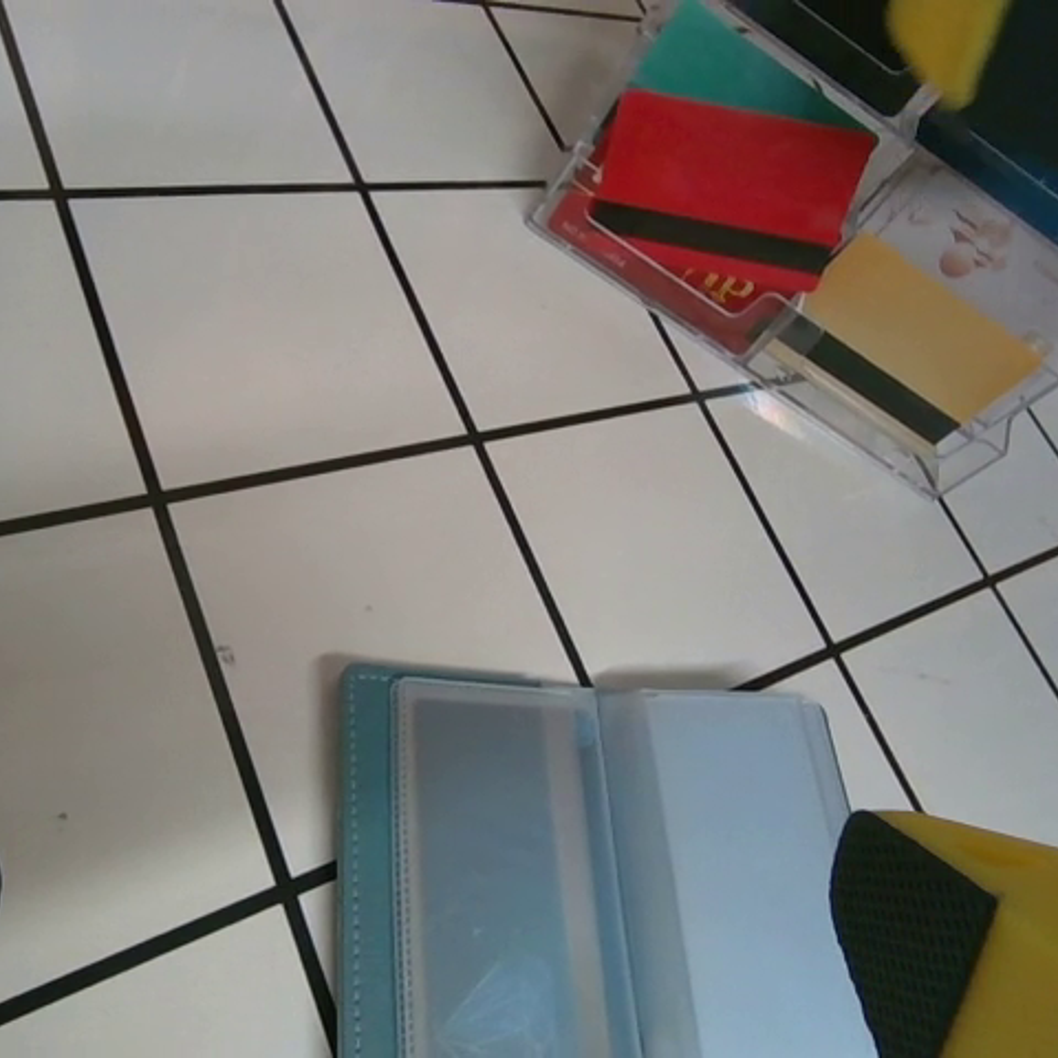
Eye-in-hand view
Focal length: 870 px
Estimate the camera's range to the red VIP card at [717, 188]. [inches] 11.9
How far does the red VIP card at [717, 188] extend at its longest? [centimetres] 8.7
